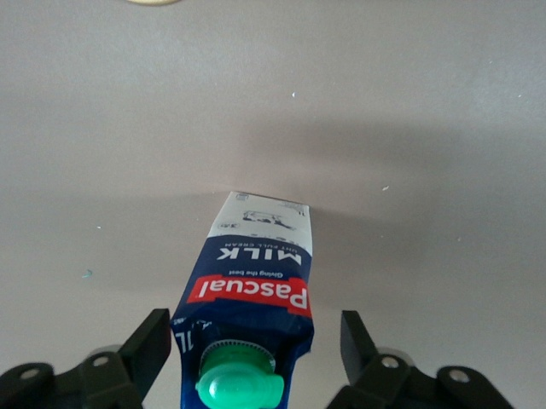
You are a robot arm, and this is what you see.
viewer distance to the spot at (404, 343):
14.2 in.
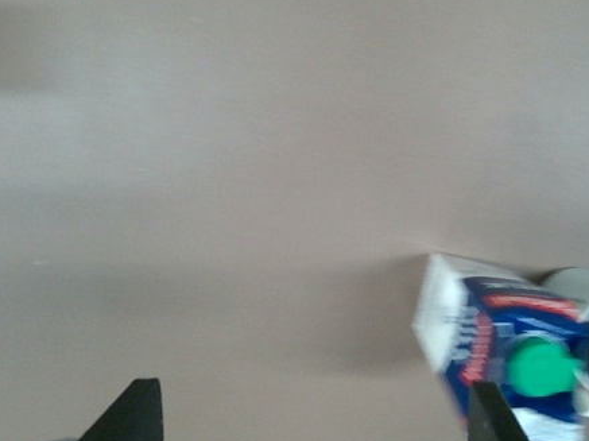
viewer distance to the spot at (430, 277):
17.7 in.
